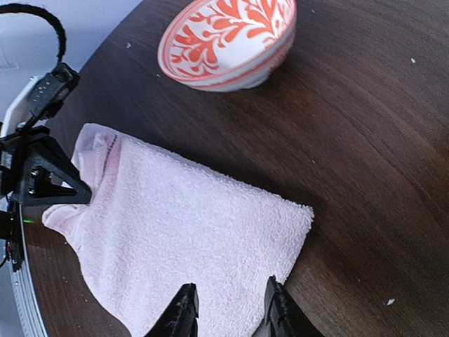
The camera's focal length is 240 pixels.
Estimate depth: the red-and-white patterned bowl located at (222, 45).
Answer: I'd estimate 20.5 centimetres.
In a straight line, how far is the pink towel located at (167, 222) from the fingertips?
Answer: Distance is 9.9 centimetres.
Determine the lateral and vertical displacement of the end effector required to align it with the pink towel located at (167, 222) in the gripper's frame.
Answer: To center the pink towel located at (167, 222) on the tool axis, the gripper moves 4.9 centimetres to the left and 2.4 centimetres down.
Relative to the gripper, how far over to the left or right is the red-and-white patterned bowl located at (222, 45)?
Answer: Roughly 0.8 centimetres to the left for the red-and-white patterned bowl located at (222, 45).
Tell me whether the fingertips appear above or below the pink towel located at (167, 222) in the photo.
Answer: In the photo, the fingertips are below the pink towel located at (167, 222).
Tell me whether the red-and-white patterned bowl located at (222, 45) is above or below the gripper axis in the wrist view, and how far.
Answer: I'd say 11.0 centimetres up.
